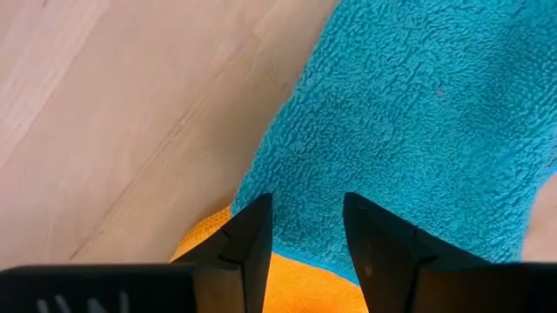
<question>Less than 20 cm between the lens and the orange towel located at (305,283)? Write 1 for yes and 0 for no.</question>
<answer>1</answer>
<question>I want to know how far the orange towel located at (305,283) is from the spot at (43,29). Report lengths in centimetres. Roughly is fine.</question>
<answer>Approximately 17 cm</answer>
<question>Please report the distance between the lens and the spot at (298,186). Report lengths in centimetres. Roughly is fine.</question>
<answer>Approximately 13 cm</answer>
